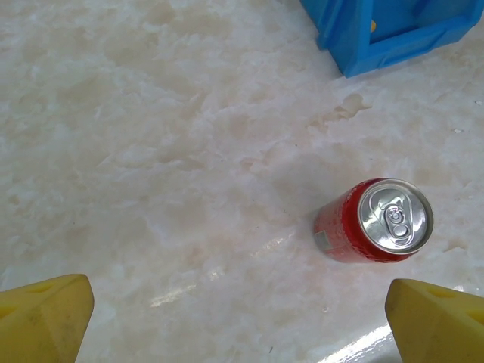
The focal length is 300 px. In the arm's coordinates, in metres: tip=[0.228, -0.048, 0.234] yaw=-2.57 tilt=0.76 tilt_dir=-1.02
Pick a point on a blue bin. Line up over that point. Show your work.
Blue bin: at (342, 30)
Going straight down, the gripper lands at: (235, 281)
Error right in the picture ≈ 0.118 m
Error up in the picture ≈ 0.267 m
Picture right, in the arm's axes = (cos(yaw), sin(yaw)) = (cos(-2.57), sin(-2.57)) = (-0.841, -0.541)
Picture up, in the arm's axes = (-sin(yaw), cos(yaw)) = (0.541, -0.841)
Move = error right · picture right + error up · picture up = 0.118 · (-0.841, -0.541) + 0.267 · (0.541, -0.841) = (0.045, -0.288) m
Goal = tip + move = (0.228, -0.048) + (0.045, -0.288) = (0.273, -0.336) m
Length of the move = √(0.045² + (-0.288)²) = 0.291 m
Lined up before the move (within 0.02 m)? 0.291 ≥ 0.02, so no
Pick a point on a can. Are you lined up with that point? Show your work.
Can: at (380, 222)
Going straight down, the gripper lands at: (235, 281)
Error right in the picture ≈ 0.102 m
Error up in the picture ≈ 0.042 m
Picture right, in the arm's axes = (cos(yaw), sin(yaw)) = (cos(-2.57), sin(-2.57)) = (-0.841, -0.541)
Picture up, in the arm's axes = (-sin(yaw), cos(yaw)) = (0.541, -0.841)
Move = error right · picture right + error up · picture up = 0.102 · (-0.841, -0.541) + 0.042 · (0.541, -0.841) = (-0.063, -0.091) m
Goal = tip + move = (0.228, -0.048) + (-0.063, -0.091) = (0.165, -0.139) m
Length of the move = √((-0.063)² + (-0.091)²) = 0.111 m
Lined up (within 0.02 m)? 0.111 ≥ 0.02, so no
